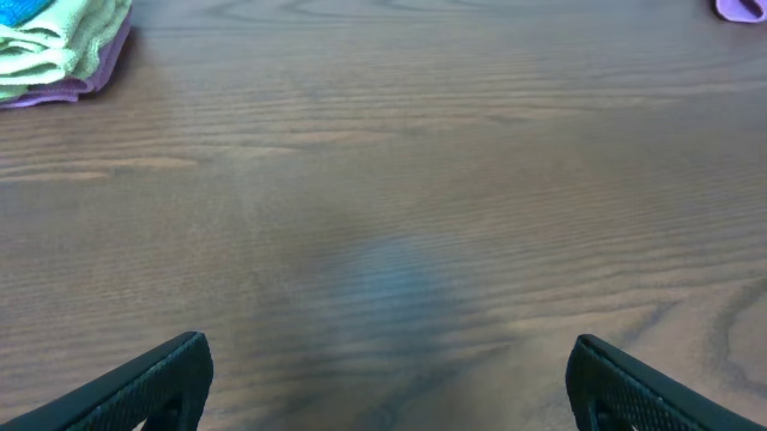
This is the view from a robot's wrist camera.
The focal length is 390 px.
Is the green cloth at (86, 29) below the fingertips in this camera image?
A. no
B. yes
A. no

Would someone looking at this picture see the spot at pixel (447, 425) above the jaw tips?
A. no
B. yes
A. no

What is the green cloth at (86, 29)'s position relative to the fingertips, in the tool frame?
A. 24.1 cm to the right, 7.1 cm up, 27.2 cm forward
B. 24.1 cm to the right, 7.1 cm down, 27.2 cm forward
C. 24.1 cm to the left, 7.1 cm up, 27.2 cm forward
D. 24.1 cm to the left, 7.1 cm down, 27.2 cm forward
C. 24.1 cm to the left, 7.1 cm up, 27.2 cm forward

